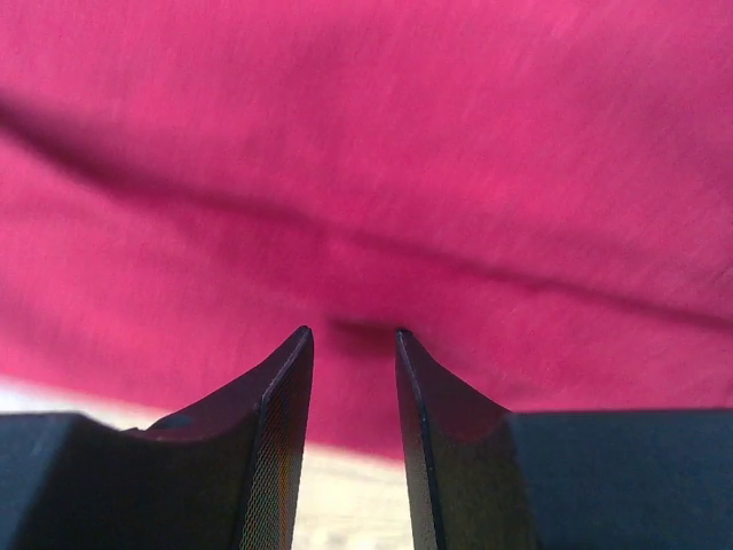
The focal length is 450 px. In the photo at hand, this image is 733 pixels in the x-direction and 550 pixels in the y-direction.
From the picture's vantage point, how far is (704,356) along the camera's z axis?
0.148 meters

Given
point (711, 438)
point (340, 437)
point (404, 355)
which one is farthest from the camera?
point (340, 437)

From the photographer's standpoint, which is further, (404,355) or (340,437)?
(340,437)

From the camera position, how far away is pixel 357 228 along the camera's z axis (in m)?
0.152

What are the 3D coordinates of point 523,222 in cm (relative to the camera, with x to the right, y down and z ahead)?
(5.0, -1.8, 14.5)

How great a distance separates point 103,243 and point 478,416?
149 mm

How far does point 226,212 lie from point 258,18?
6.1cm

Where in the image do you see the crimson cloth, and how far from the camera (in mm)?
(367, 150), 141 mm

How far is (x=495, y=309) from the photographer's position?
15.4 centimetres

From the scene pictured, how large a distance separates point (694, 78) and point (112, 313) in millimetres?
206

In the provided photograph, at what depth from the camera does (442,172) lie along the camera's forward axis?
0.140m

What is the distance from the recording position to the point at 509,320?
0.154 m

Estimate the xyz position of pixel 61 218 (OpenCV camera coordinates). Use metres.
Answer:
(-0.112, -0.022, 0.162)

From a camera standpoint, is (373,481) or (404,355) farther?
(373,481)

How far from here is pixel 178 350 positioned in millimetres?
175

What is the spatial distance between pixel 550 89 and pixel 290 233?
0.092 meters

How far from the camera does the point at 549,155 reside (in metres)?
0.134

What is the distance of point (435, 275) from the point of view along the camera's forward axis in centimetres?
15.3
